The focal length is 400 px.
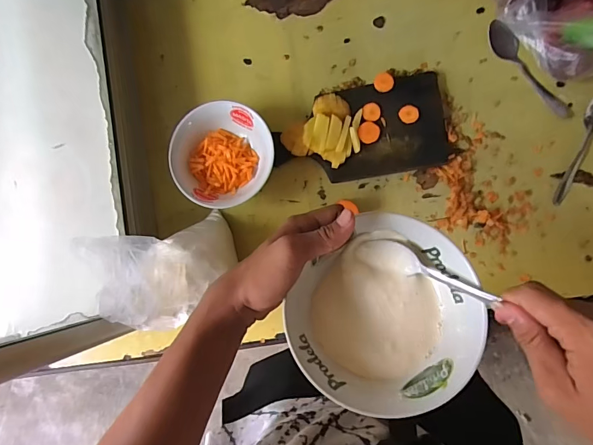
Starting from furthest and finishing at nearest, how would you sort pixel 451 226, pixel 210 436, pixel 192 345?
pixel 451 226
pixel 210 436
pixel 192 345

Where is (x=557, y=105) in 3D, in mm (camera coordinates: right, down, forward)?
(388, -174, 616)

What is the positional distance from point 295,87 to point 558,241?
0.45 m

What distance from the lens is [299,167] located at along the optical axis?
2.053 ft

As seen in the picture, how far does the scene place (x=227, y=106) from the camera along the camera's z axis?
1.992 feet

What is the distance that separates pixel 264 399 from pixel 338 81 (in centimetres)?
48.1

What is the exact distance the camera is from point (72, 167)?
1.963 ft

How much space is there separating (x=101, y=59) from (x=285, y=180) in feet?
1.10

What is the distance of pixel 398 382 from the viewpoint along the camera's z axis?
33.6 cm

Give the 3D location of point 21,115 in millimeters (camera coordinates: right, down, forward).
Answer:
(-439, -172, 607)

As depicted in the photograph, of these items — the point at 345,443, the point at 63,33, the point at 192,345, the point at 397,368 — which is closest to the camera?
the point at 192,345

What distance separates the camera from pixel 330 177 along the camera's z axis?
61.8 centimetres

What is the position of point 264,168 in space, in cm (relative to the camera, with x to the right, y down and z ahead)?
(-4.8, -8.1, 58.9)

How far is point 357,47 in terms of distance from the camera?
2.119 ft

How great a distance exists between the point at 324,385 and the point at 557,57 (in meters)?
0.55

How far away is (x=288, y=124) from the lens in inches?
24.42

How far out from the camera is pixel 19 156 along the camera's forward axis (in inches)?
23.94

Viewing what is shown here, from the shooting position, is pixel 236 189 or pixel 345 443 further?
pixel 236 189

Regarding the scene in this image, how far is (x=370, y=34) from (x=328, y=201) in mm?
281

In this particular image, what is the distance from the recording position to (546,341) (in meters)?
0.27

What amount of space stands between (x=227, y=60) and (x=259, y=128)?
16.5 centimetres

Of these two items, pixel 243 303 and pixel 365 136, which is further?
pixel 365 136

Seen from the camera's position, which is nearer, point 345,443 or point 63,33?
point 345,443
